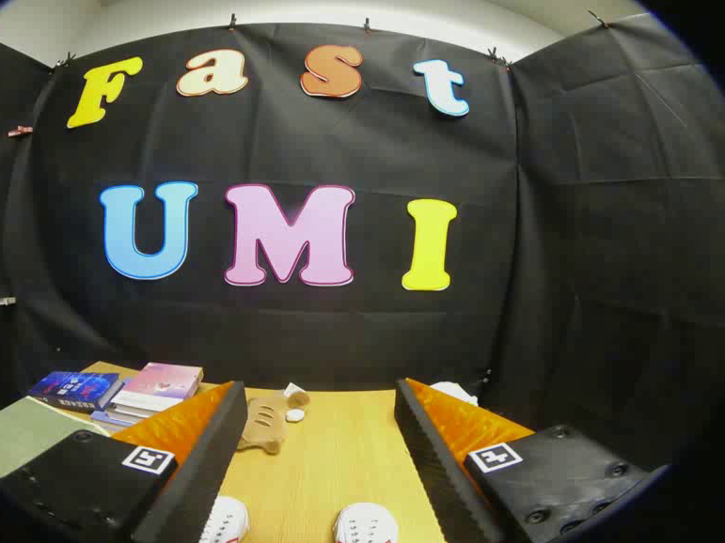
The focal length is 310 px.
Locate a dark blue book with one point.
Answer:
(73,389)

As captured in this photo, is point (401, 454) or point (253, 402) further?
point (253, 402)

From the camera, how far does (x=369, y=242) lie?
2.836ft

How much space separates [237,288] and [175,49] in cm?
102.6

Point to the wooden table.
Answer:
(329, 463)

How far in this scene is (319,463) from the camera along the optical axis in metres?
0.48

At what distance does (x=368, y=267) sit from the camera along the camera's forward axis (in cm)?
87.1

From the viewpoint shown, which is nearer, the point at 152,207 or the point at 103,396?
the point at 103,396

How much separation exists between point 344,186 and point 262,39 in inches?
27.95

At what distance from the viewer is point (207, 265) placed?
779mm

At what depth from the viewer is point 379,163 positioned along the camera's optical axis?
85.3 centimetres

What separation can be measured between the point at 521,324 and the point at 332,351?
0.65m

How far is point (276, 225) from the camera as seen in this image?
0.80m

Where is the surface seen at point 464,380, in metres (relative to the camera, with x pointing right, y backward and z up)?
(0.364, -0.985, -0.439)

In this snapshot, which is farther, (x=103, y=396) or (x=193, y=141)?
(x=193, y=141)

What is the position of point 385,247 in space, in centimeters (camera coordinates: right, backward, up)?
(6.5, -87.6, 7.8)

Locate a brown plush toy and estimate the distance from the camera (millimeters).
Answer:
[268, 424], 536 millimeters

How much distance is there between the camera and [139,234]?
2.374 ft

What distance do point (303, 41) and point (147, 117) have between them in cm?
61.2

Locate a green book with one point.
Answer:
(14,436)

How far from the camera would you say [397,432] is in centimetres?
60.0
